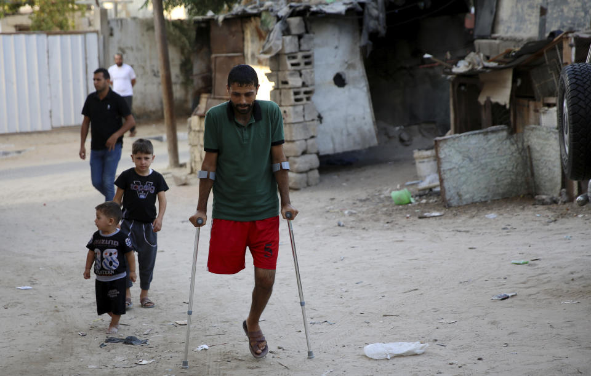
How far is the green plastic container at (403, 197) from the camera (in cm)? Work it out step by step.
Edges: (392, 199), (411, 195)
Actual size ≈ 29.1 cm
Size in pixels = √((411 - 392)² + (199 - 195)²) = 19 px
Focal length ≈ 640 px
Distance from the camera = focal length × actual size / size in pixels = 640 × 29.1 / 19 = 980.2 cm
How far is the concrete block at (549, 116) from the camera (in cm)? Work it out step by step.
Edges: (548, 107), (548, 127)
Actual size ≈ 24.7 cm
Size in pixels = 127 - 107 = 20 px
Distance from the camera = focal length × actual size / size in pixels = 640 × 24.7 / 20 = 790.4 cm
